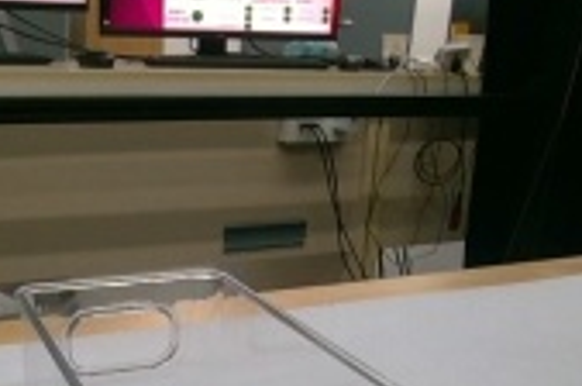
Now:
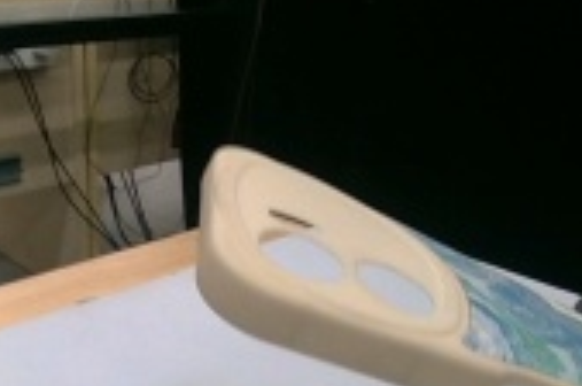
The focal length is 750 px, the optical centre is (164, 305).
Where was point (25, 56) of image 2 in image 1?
[327, 131]
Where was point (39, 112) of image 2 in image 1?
[334, 181]
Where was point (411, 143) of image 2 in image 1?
out of view
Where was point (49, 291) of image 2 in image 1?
[415, 286]
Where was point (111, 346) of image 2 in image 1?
[498, 317]
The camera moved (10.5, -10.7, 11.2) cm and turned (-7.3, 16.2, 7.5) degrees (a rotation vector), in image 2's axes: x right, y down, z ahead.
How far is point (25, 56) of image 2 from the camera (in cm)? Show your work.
Same point in image 1: (327, 131)
Lens distortion: small
Without the rotation = (327, 131) rotated by (7.3, -16.2, -7.5) degrees = (84, 24)
Parallax in x = 84 - 25 = 59 px
Pixels from centre = 84 - 164 = -80 px
Depth = (focal length × move right - pixels from centre × move ahead) / parallax = (750 × 10.5 - (-80) × 11.2) / 59 = (7875 - (-896)) / 59 = 8771 / 59 = 148.7 cm
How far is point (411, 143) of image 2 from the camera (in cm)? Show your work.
Same point in image 1: out of view, so can't triangulate
Depth ≈ 147.8 cm
